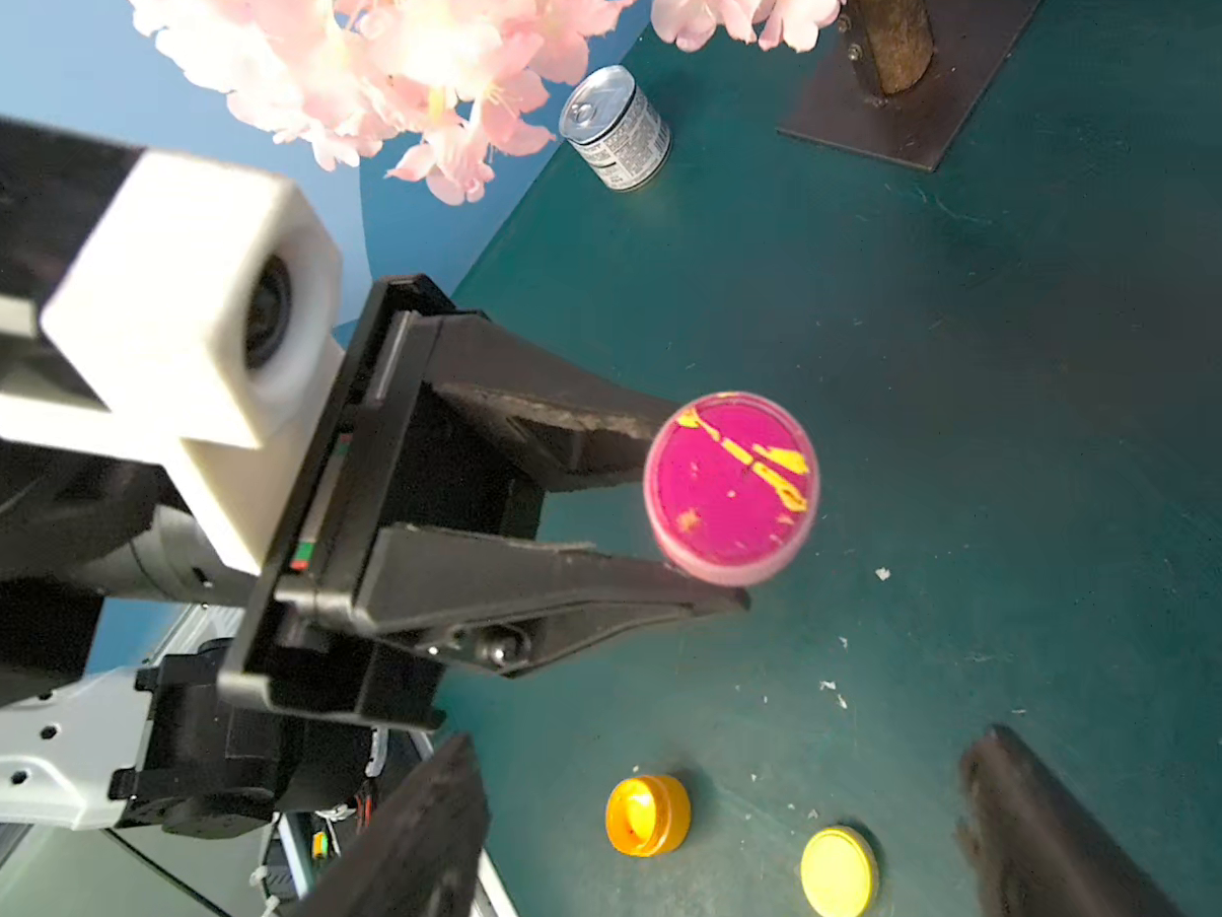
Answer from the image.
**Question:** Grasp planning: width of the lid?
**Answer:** Roughly 0.034 m.

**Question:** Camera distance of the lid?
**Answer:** Roughly 0.132 m.

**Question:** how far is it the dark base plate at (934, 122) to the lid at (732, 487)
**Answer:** Roughly 0.413 m.

